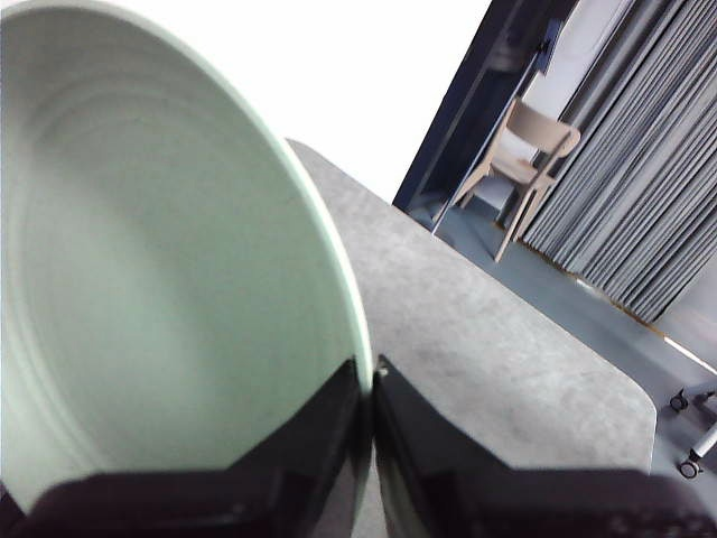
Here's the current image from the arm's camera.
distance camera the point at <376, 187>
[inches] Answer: Roughly 57.7 inches.
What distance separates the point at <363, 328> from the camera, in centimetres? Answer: Roughly 12.0 centimetres.
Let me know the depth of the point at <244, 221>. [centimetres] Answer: Roughly 14.0 centimetres.
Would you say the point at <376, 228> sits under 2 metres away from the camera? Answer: Yes.
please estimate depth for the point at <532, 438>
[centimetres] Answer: Roughly 56.8 centimetres.
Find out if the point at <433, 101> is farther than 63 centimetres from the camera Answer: Yes.
